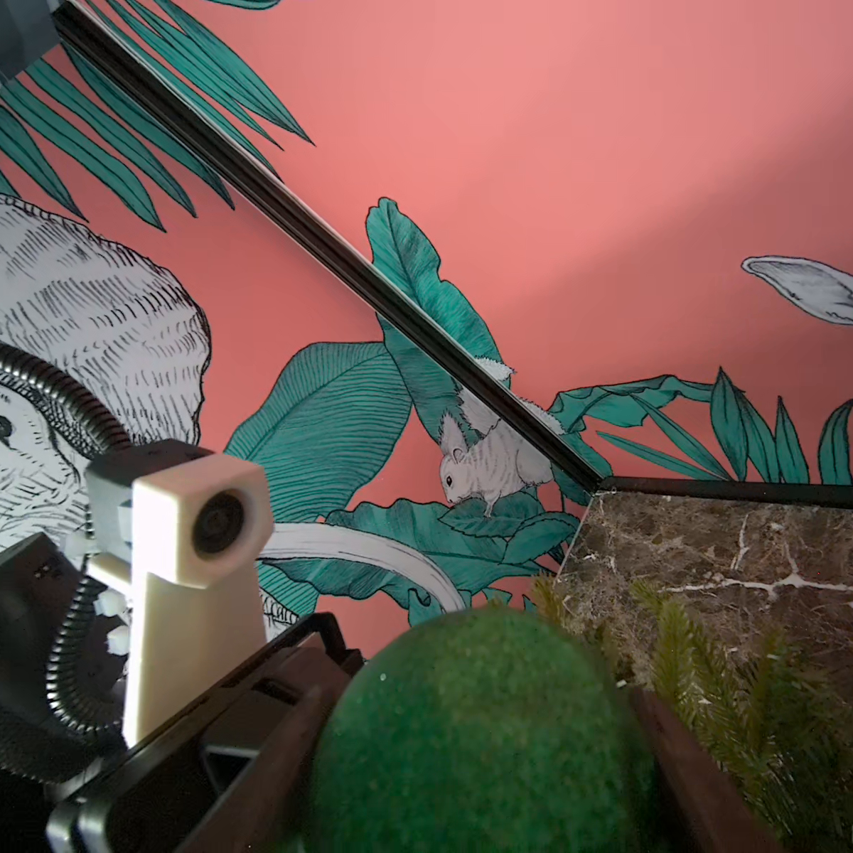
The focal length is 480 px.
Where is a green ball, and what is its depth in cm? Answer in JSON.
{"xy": [483, 748], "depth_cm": 6.7}
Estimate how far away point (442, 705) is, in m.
0.07
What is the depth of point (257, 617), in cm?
16.8
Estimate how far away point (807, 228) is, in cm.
34.4
